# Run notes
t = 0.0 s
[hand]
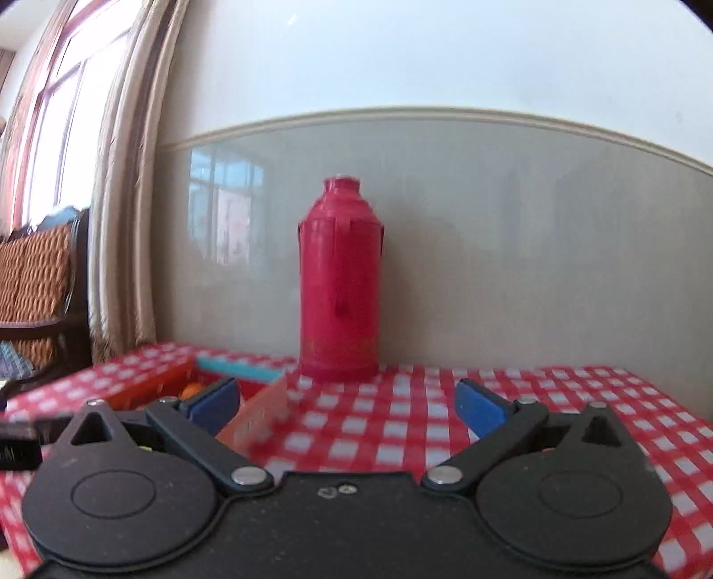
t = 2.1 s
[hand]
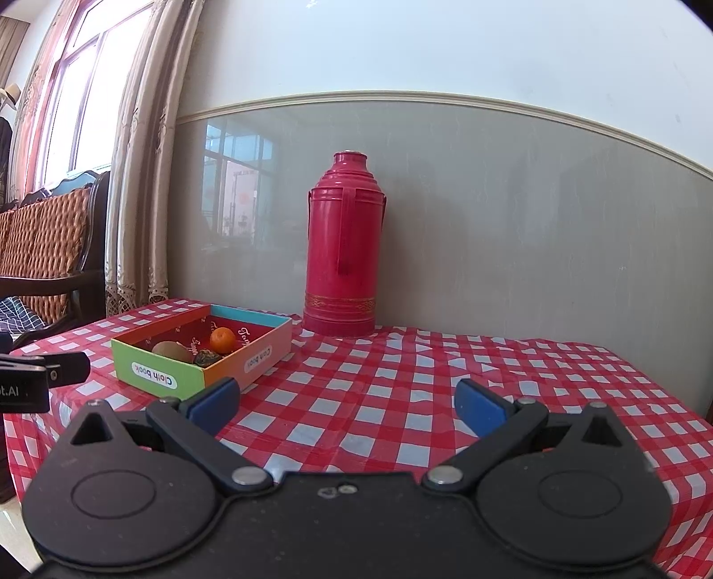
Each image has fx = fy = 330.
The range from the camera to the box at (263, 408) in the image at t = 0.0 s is 377 millimetres.
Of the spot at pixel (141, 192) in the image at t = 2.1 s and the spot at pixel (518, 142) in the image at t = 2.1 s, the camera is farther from the spot at pixel (141, 192) in the image at t = 2.1 s.
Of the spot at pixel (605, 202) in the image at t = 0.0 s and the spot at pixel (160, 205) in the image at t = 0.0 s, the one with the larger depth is the spot at pixel (160, 205) in the image at t = 0.0 s.
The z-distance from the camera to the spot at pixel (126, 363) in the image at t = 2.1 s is 337 millimetres.
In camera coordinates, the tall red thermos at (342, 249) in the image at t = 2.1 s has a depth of 582 millimetres.
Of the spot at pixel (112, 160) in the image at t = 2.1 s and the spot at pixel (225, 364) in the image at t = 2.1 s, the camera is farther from the spot at pixel (112, 160) in the image at t = 2.1 s.
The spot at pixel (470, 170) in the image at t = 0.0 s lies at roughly 609 millimetres from the camera.
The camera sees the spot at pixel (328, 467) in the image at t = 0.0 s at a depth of 322 millimetres.
